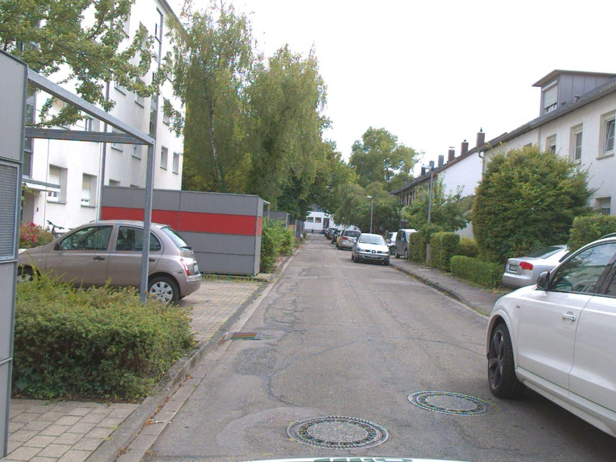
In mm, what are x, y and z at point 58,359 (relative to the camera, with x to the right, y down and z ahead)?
(-2166, 1064, 5495)

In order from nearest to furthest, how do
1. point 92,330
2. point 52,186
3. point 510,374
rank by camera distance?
1. point 92,330
2. point 510,374
3. point 52,186

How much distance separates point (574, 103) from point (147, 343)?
798 inches

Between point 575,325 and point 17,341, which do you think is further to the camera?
point 575,325

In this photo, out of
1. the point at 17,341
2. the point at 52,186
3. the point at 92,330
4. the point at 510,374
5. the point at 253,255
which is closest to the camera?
the point at 17,341

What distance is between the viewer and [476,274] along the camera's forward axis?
19909 millimetres

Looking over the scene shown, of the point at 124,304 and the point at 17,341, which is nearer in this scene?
the point at 17,341

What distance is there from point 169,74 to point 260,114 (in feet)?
84.8

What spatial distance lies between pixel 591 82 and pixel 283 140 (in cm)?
1464

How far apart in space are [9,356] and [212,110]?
31318mm

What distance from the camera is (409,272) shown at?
81.4 ft

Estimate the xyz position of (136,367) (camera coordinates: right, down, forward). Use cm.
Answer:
(-153, 116, 561)

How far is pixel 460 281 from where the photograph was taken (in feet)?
65.6

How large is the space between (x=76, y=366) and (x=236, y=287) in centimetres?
992

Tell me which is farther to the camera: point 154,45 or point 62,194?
point 62,194

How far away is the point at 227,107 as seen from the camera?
32.2 metres

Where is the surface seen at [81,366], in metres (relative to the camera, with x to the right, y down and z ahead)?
(-1.97, 1.12, 5.49)

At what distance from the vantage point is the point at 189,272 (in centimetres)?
1163

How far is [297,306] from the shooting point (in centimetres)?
1231

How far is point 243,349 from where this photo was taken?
799 cm

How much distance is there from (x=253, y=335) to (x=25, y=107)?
5.82m

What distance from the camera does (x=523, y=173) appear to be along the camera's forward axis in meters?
18.1

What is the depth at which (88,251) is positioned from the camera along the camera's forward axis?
11.5m
